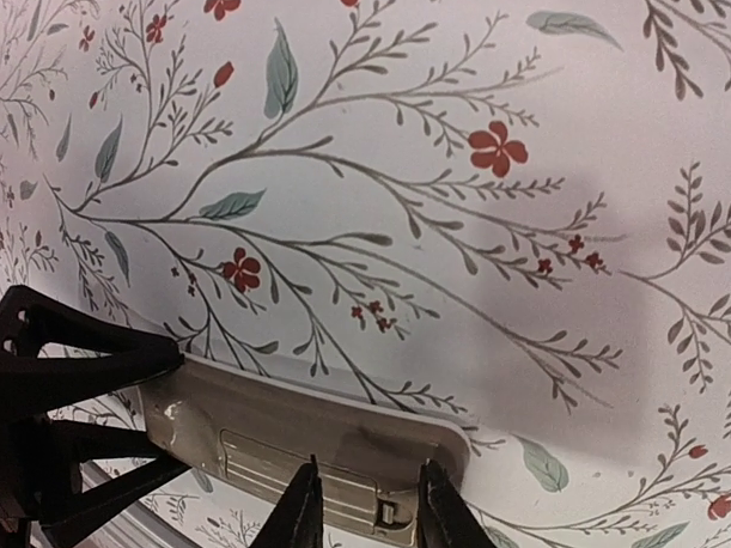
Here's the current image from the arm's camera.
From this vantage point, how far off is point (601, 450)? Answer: 0.10 meters.
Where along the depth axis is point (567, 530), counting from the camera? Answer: 0.11 meters.
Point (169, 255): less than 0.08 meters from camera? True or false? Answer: False.
